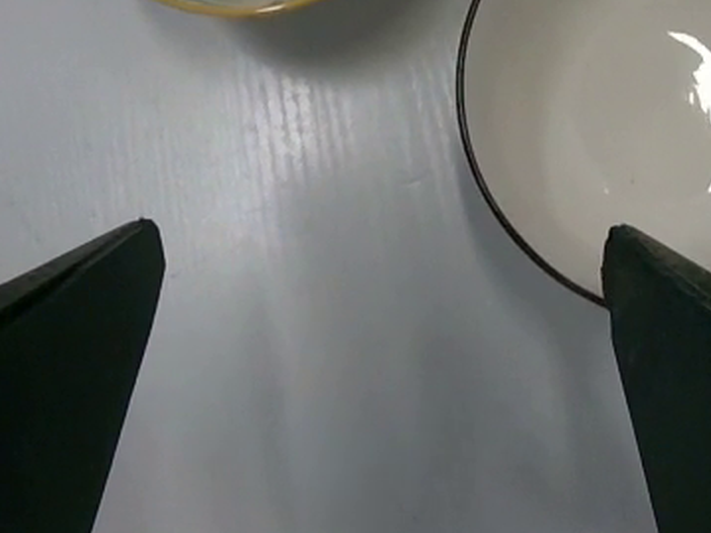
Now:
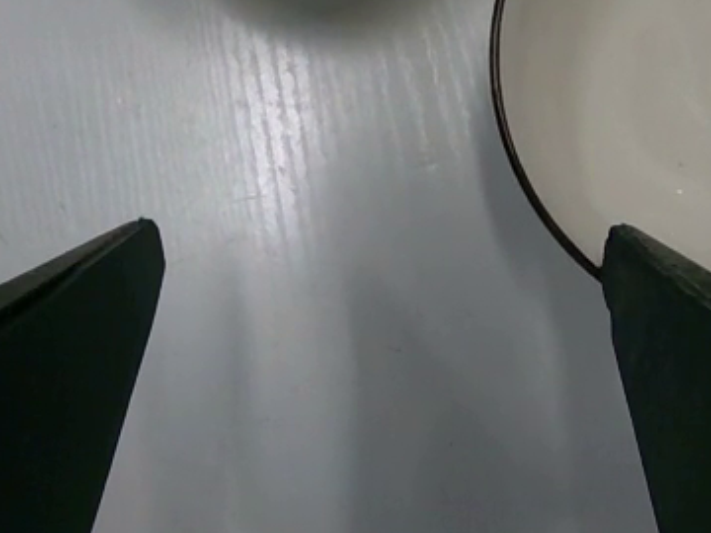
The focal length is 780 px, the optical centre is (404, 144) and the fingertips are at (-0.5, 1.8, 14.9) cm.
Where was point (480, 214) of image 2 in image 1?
[458, 224]
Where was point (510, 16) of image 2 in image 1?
[474, 51]
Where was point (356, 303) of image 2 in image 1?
[350, 301]
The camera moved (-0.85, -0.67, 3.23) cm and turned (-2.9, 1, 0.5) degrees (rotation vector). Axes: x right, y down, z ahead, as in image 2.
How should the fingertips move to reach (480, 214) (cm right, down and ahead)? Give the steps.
Same point in image 1: (458, 224)
Lens distortion: small
With the camera's turn undone = (458, 224) rotated by (2.9, -1, -0.5) degrees = (445, 184)
Shift in x = 445 - 480 = -35 px
Pixels from centre = 445 - 404 = 41 px
Depth = (focal length * move right - pixels from centre * move ahead) / shift = (780 * (-0.85) - 41 * 3.23) / (-35) = (-663 - 132.43) / (-35) = -795.43 / (-35) = 22.7 cm
Right of the camera = (x - centre x) * depth / focal length = (480 - 404) * 22.7 / 780 = 2.2 cm
Down from the camera = (y - centre y) * depth / focal length = (214 - 144) * 22.7 / 780 = 2.0 cm
From the fingertips = (right, down, depth) - fingertips = (2.2, 2.0, 22.7) - (-0.5, 1.8, 14.9) = (2.7, 0.2, 7.8) cm
Between the fingers? no
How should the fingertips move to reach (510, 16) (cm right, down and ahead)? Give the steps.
Same point in image 1: (474, 51)
Lens distortion: small
With the camera's turn undone = (474, 51) rotated by (2.9, -1, -0.5) degrees = (460, 10)
Shift in x = 460 - 510 = -50 px
Pixels from centre = 460 - 404 = 56 px
Depth = (focal length * move right - pixels from centre * move ahead) / shift = (780 * (-0.85) - 56 * 3.23) / (-50) = (-663 - 180.88) / (-50) = -843.88 / (-50) = 16.9 cm
Right of the camera = (x - centre x) * depth / focal length = (510 - 404) * 16.9 / 780 = 2.3 cm
Down from the camera = (y - centre y) * depth / focal length = (16 - 144) * 16.9 / 780 = -2.8 cm
From the fingertips = (right, down, depth) - fingertips = (2.3, -2.8, 16.9) - (-0.5, 1.8, 14.9) = (2.8, -4.6, 2.0) cm
Between the fingers? no
